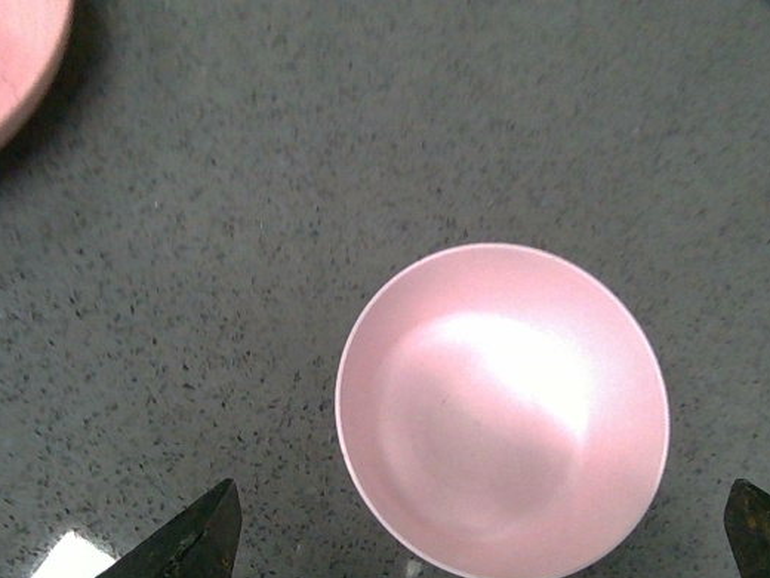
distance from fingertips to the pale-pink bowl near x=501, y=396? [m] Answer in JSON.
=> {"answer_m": 0.154}
